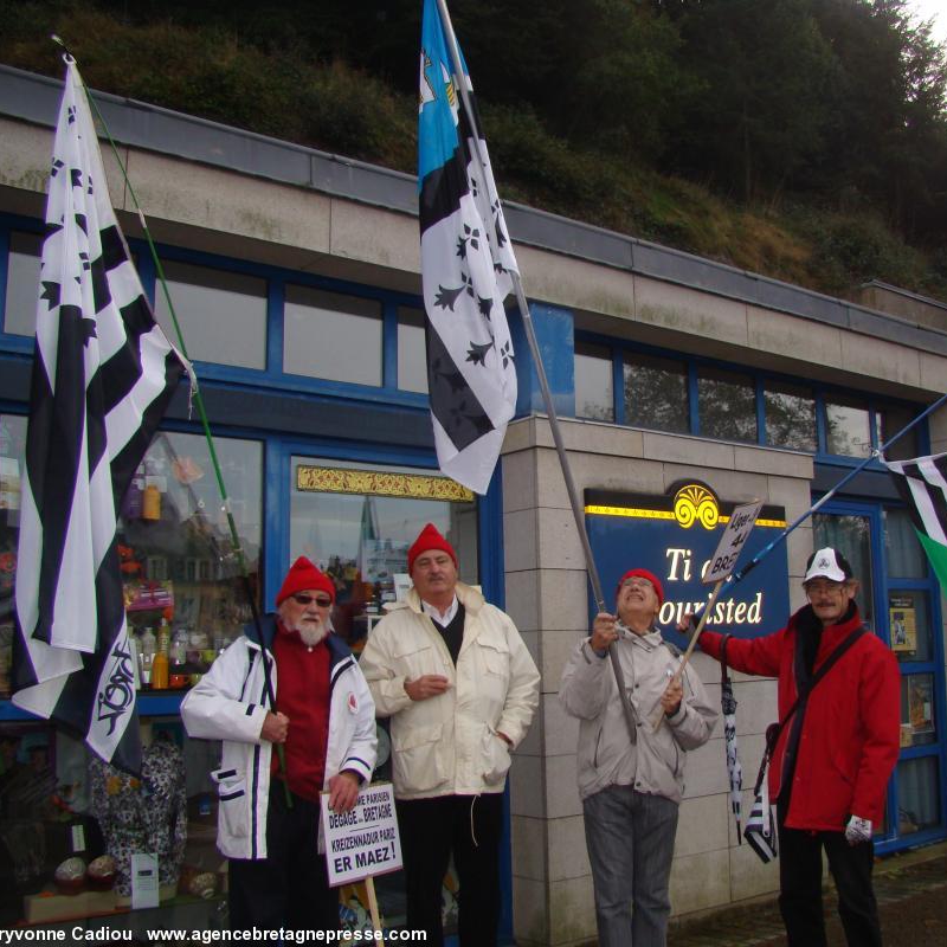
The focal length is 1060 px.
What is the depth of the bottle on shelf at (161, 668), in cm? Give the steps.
Edges: (160, 650), (160, 690)
Physical size ≈ 18.9 cm
Size in the image = 690 − 650 = 40 px
Distance = focal length × physical size / size in the image = 1060 × 18.9 / 40 = 500.9 cm
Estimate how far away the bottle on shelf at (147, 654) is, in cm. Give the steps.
Edges: (145, 627), (147, 688)
Physical size ≈ 29.1 cm
Size in the image = √((147 − 145)² + (688 − 627)²) = 61 px
Distance = focal length × physical size / size in the image = 1060 × 29.1 / 61 = 505.7 cm
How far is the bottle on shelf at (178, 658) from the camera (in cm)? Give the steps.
Edges: (179, 629), (178, 688)
Physical size ≈ 28.8 cm
Size in the image = √((179 − 178)² + (688 − 629)²) = 59 px
Distance = focal length × physical size / size in the image = 1060 × 28.8 / 59 = 517.4 cm
